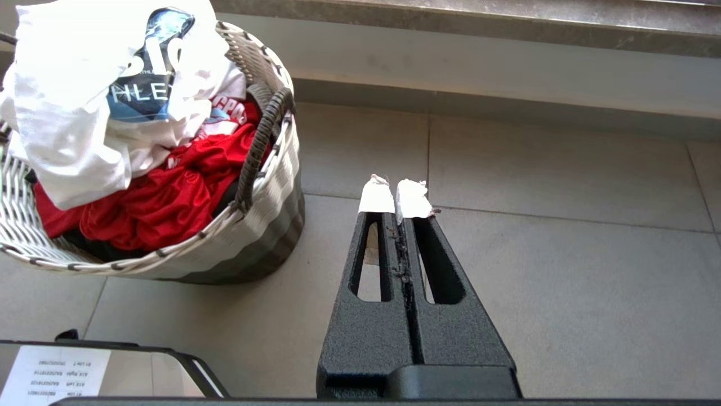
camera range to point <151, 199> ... 37 centimetres
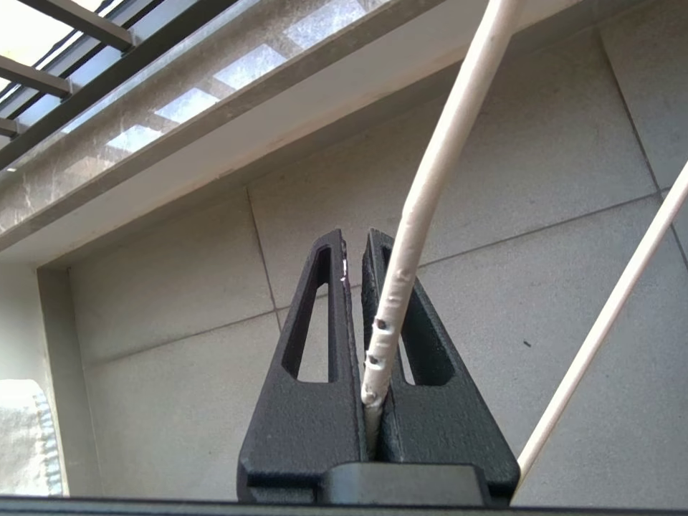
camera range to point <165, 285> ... 98 centimetres
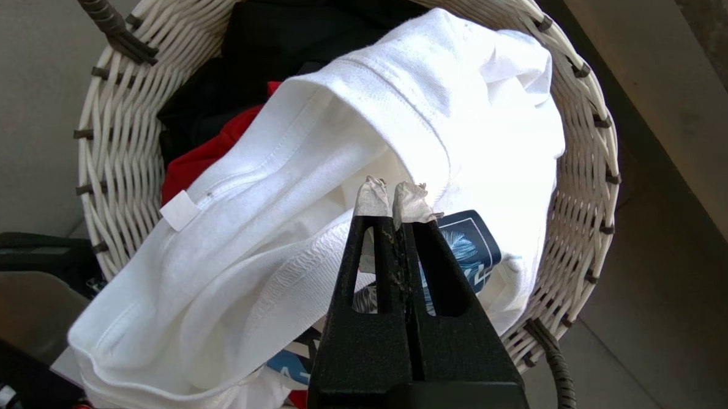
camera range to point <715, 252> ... 66 centimetres
